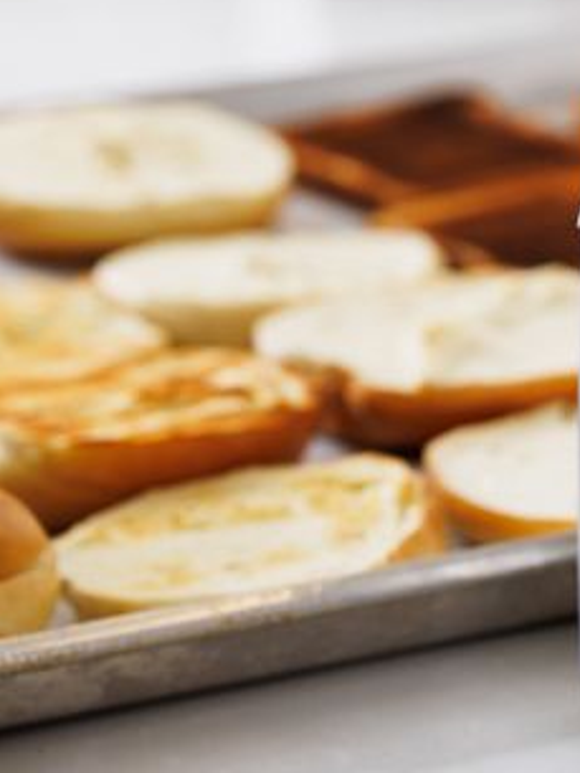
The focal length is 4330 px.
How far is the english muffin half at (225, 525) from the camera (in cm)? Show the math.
Edge pixels: (57, 569), (435, 500)
Actual span ≈ 8.9 cm
Apparent span = √((435 − 57)² + (569 − 500)²) = 384 px
Distance = focal length × actual span ÷ apparent span = 4330 × 8.9 ÷ 384 = 100.4 cm
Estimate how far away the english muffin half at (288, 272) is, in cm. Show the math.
Edge pixels: (99, 292), (445, 257)
Actual span ≈ 9.5 cm
Apparent span = √((445 − 99)² + (292 − 257)²) = 348 px
Distance = focal length × actual span ÷ apparent span = 4330 × 9.5 ÷ 348 = 118.2 cm
